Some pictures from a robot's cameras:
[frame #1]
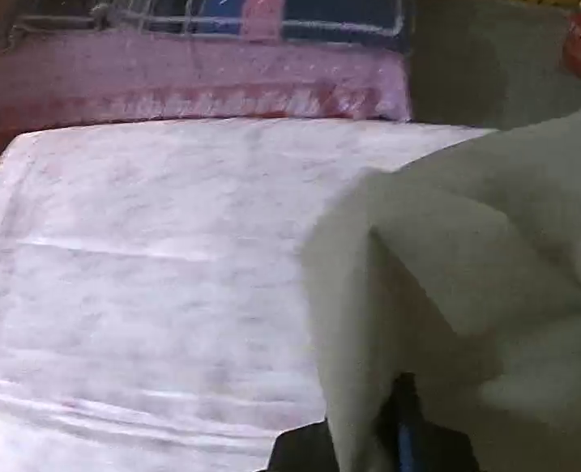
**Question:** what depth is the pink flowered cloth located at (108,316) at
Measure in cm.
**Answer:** 21.3

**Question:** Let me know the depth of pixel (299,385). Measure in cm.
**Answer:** 18.5

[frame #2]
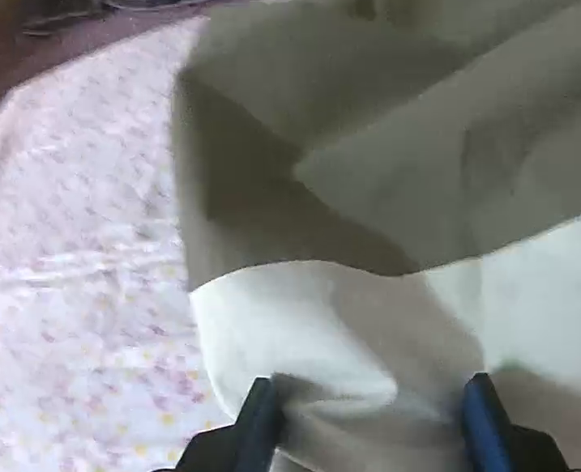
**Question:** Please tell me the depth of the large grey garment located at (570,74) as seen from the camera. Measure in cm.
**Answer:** 13.2

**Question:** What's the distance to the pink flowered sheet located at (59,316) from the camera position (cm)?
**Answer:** 18.9

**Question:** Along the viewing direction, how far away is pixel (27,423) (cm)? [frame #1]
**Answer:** 18.1

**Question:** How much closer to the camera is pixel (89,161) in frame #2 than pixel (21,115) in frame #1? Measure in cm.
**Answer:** 95.2

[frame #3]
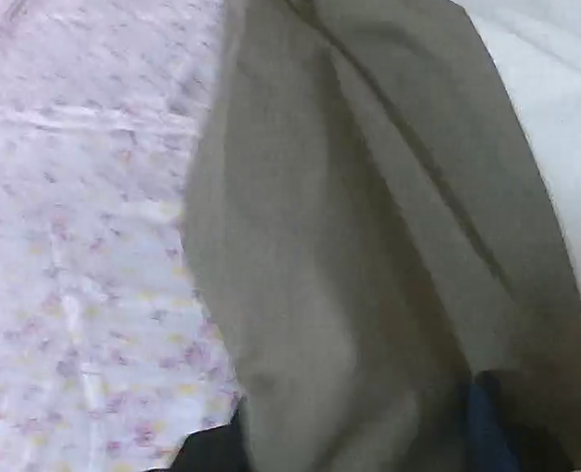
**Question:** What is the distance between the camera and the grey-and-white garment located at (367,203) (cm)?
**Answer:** 13.3

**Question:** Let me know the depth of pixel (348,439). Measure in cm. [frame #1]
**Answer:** 9.4

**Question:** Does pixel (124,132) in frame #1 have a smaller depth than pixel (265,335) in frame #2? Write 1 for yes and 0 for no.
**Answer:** 0

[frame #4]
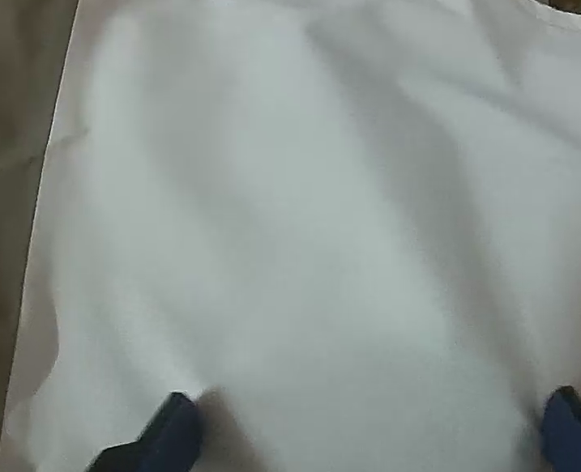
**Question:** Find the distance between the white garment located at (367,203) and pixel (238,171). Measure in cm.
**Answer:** 4.6

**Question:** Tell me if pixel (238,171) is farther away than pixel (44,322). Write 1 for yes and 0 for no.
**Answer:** 1

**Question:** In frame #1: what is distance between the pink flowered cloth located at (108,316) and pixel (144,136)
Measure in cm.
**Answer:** 12.7

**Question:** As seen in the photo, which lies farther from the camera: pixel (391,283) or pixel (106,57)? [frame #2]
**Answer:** pixel (106,57)

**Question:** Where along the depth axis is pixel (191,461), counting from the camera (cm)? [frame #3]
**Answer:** 8.8

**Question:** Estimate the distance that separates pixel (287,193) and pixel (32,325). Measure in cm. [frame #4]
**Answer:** 9.6

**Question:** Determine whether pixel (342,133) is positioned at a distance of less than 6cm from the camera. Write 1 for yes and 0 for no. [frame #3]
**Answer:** 0

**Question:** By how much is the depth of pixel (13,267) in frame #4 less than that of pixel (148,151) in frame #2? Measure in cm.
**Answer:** 7.4

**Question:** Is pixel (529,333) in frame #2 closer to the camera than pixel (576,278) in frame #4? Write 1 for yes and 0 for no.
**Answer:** 1

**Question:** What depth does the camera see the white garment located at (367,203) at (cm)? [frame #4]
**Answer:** 15.8

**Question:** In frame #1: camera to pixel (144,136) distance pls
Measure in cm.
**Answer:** 29.6

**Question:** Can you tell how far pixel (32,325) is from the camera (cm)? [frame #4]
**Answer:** 14.8

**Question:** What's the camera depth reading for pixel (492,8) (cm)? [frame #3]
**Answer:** 18.6

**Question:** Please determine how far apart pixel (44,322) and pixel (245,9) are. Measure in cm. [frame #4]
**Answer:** 16.2

